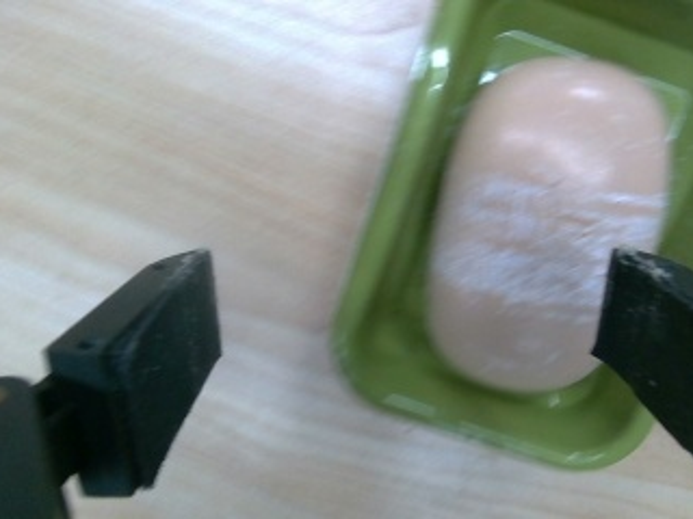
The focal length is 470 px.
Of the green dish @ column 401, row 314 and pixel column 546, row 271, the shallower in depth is pixel column 546, row 271.
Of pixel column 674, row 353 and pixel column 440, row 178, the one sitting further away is pixel column 440, row 178.
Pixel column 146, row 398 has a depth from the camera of 0.069 m.
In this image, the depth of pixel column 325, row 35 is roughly 0.144 m.
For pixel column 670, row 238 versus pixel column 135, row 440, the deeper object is pixel column 670, row 238.
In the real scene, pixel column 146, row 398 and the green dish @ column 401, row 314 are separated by 0.092 m, point to point.
